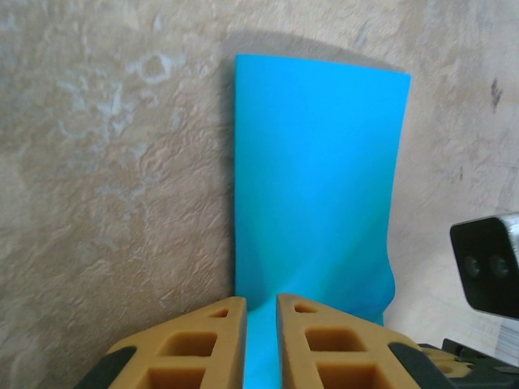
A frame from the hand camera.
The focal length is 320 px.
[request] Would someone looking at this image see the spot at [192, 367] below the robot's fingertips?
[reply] Yes.
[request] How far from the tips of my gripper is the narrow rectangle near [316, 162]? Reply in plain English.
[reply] From the end effector fingertips to the narrow rectangle near [316, 162] it is 5.0 centimeters.
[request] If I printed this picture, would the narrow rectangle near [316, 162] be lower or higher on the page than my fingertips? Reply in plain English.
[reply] In the picture, the narrow rectangle near [316, 162] appears higher than the fingertips.
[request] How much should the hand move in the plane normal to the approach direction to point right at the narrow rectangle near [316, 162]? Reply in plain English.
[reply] Aligning the claw with the narrow rectangle near [316, 162] in the tool frame takes 1.9 centimeters to the right and 3.5 centimeters up.
